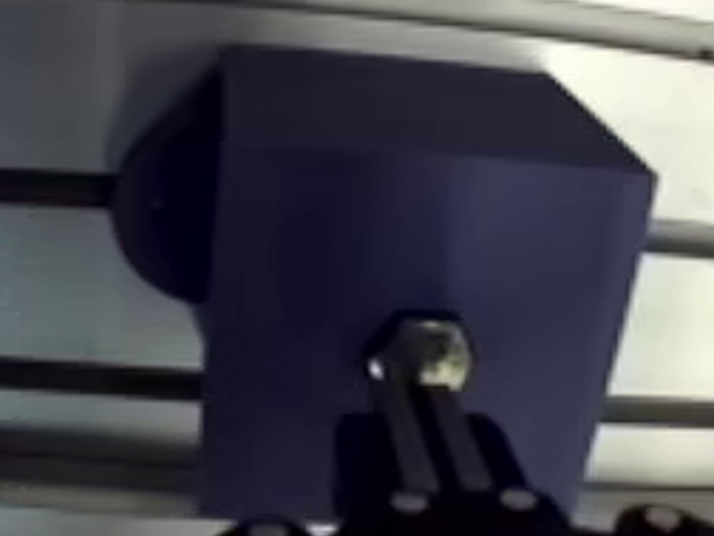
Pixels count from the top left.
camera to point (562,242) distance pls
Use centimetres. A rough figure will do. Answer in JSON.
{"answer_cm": 19}
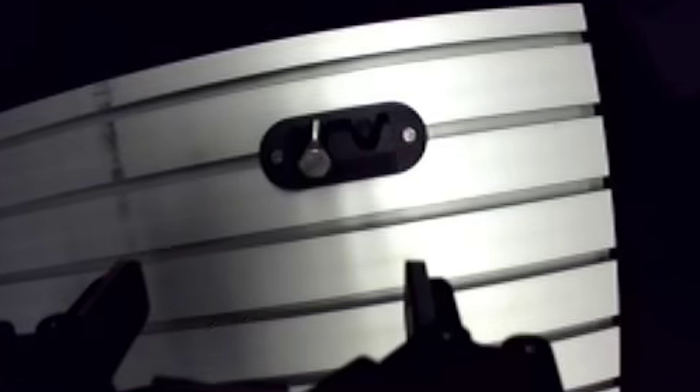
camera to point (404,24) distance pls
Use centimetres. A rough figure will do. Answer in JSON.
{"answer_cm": 33}
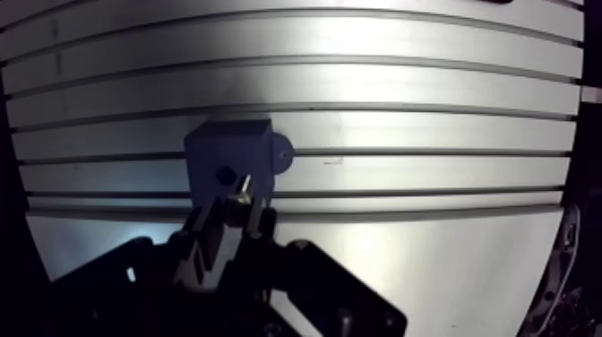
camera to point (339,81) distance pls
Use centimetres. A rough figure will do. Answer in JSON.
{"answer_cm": 34}
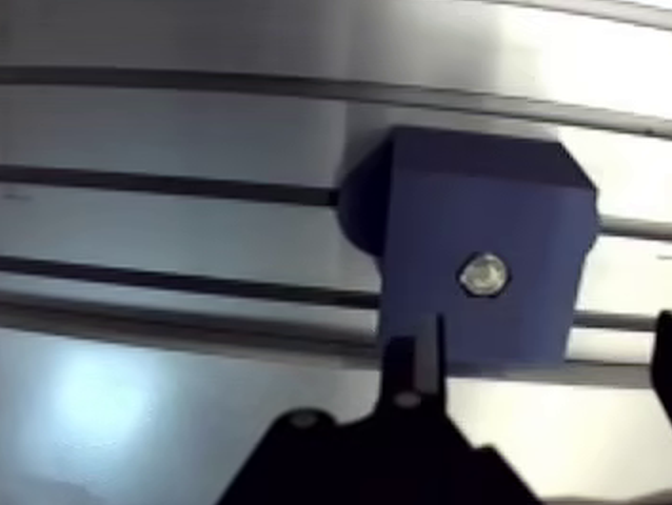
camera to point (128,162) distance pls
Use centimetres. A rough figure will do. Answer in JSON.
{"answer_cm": 33}
